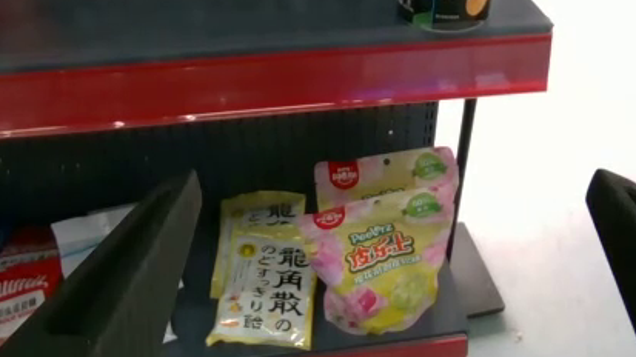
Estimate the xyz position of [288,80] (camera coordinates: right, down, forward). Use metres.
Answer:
(-0.019, -0.067, 0.353)

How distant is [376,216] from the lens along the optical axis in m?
0.567

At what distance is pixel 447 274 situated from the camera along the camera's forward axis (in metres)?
0.723

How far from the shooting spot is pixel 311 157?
81.9cm

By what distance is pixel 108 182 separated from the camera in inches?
32.08

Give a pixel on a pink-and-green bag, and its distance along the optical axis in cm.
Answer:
(382, 260), 59.5 cm

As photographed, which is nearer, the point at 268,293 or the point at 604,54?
the point at 268,293

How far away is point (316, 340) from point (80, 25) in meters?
0.451

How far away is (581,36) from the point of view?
6.805 ft

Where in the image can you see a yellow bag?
[265, 290]

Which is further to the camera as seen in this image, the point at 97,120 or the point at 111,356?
the point at 97,120

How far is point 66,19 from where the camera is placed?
400mm

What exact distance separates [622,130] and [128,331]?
1961 millimetres

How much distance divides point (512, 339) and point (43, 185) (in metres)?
1.048

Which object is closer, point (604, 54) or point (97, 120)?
point (97, 120)

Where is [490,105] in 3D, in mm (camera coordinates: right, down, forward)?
(623, -263, 1800)

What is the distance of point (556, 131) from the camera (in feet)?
5.581

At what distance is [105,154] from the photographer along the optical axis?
786 millimetres

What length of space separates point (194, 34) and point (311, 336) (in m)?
0.429
